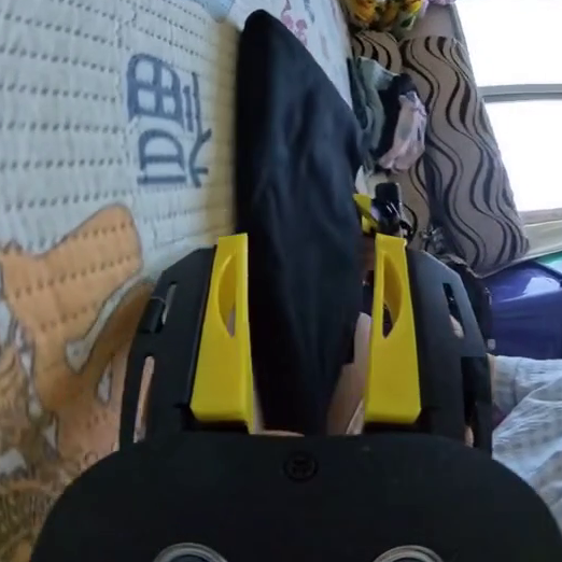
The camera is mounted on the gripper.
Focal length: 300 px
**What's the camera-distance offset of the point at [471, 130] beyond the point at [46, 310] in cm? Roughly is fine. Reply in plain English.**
118 centimetres.

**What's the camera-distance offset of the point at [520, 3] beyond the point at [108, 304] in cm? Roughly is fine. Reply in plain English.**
109 centimetres.

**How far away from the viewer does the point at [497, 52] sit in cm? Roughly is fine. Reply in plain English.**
The camera is 149 centimetres from the point at [497, 52].

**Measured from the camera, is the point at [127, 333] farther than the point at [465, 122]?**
No.

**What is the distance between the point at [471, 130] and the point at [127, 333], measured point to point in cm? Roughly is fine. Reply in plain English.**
I get 179 centimetres.

